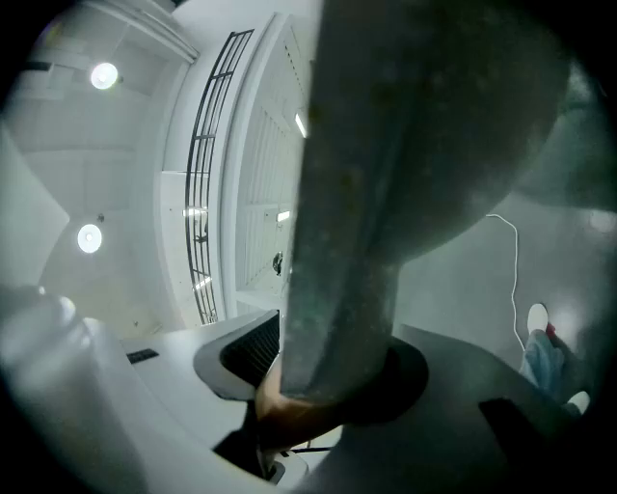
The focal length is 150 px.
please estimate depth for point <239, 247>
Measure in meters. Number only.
1.95
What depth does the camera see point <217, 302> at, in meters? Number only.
2.02
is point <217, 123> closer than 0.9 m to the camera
No.
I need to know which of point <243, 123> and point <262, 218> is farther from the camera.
point <262, 218>
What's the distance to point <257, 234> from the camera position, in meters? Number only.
2.75
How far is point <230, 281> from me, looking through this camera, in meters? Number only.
1.98
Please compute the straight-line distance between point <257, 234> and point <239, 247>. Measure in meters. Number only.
0.83
